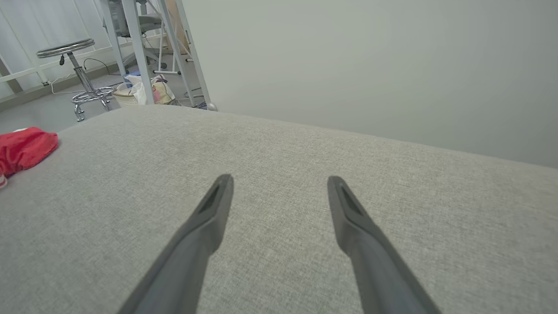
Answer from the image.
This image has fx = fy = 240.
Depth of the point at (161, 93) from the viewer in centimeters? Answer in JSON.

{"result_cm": 135.6}

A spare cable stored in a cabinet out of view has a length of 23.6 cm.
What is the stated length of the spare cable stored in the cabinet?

23.6 cm

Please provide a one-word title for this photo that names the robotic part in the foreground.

Gripper

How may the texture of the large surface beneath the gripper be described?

It has a fine, speckled, fabric-like texture.

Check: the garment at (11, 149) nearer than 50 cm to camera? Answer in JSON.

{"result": true}

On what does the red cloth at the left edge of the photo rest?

The grey, flat surface

